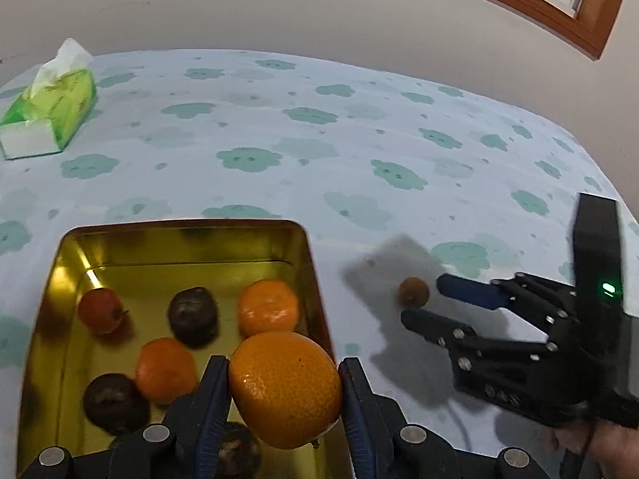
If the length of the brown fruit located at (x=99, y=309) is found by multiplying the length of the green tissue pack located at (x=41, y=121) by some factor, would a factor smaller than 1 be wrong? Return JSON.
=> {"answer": "no"}
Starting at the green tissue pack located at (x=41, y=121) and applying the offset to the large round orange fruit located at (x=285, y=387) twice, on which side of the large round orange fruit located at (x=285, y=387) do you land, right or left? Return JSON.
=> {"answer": "right"}
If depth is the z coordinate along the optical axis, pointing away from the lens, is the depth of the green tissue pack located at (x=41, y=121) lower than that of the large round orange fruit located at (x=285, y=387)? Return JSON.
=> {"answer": "no"}
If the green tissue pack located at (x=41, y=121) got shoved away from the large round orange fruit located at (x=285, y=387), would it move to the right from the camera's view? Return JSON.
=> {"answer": "no"}
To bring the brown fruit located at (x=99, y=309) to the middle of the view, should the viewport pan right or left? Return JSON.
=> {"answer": "left"}
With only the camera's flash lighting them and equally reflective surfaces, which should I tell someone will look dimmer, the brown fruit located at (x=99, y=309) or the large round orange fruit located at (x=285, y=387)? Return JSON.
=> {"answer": "the brown fruit"}
